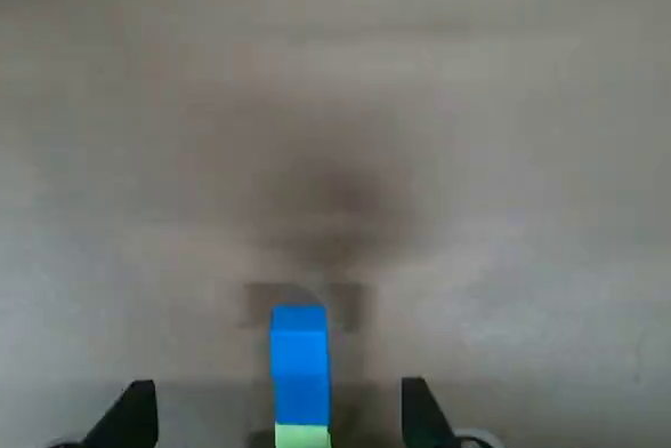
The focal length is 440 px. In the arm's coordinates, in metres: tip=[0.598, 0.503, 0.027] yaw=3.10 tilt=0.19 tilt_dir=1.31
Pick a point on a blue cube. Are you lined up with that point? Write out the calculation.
Blue cube: at (300, 362)
Where the gripper would land: (283, 383)
Gap right in the picture ~ 0.007 m
Gap up in the picture ~ 0.019 m
Picture right, in the arm's axes = (cos(yaw), sin(yaw)) = (cos(3.10), sin(3.10)) = (-0.999, 0.042)
Picture up, in the arm's axes = (-sin(yaw), cos(yaw)) = (-0.042, -0.999)
Move = gap right * picture right + gap up * picture up = 0.007 * (-0.999, 0.042) + 0.019 * (-0.042, -0.999) = (-0.008, -0.019) m
Target = tip + move = (0.598, 0.503) + (-0.008, -0.019) = (0.590, 0.484) m
Distance to move = sqrt((-0.008)**2 + (-0.019)**2) = 0.021 m
Lined up (within 0.02 m)? 0.021 >= 0.02, so no
